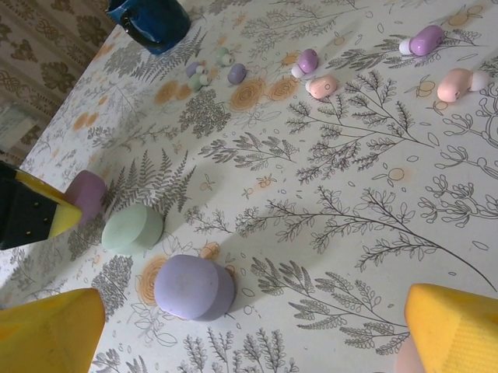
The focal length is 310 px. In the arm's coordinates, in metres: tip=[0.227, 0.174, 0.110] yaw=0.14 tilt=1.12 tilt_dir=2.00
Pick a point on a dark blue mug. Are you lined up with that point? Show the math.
Dark blue mug: at (158, 23)
Spot straight below the gripper: (347, 337)
Error right in the image ≈ -0.168 m
Error up in the image ≈ 0.404 m
Image right, in the arm's axes = (cos(yaw), sin(yaw)) = (cos(0.14), sin(0.14)) = (0.990, 0.140)
Image up, in the arm's axes = (-sin(yaw), cos(yaw)) = (-0.140, 0.990)
Move = error right × image right + error up × image up = -0.168 × (0.990, 0.140) + 0.404 × (-0.140, 0.990) = (-0.223, 0.376) m
Goal = tip + move = (0.227, 0.174) + (-0.223, 0.376) = (0.004, 0.550) m
Length of the move = √((-0.223)² + 0.376²) = 0.437 m
Lined up (within 0.02 m)? 0.437 ≥ 0.02, so no
